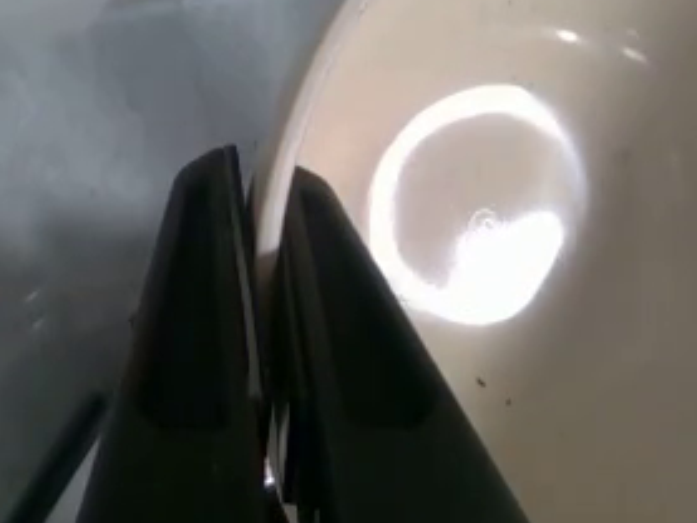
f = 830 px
Depth estimate for the spot at pixel x=31, y=358, please. Tell me briefly.
Maybe 69.0 cm.

Depth estimate for the spot at pixel x=479, y=398, please. Tell me briefly.
Maybe 17.8 cm.

Depth estimate for the spot at pixel x=86, y=328, please. Tell me briefly.
Maybe 71.5 cm.

Depth estimate for the spot at pixel x=413, y=49, please. Tell me briefly.
Maybe 15.0 cm.

Depth estimate for the spot at pixel x=469, y=149, please. Tell me briefly.
Maybe 17.3 cm.

Depth estimate for the spot at pixel x=3, y=390, please. Tell me briefly.
Maybe 67.7 cm.

Quick one: depth of the spot at pixel x=622, y=76? Tell me briefly.
The spot at pixel x=622, y=76 sits about 17.4 cm away.

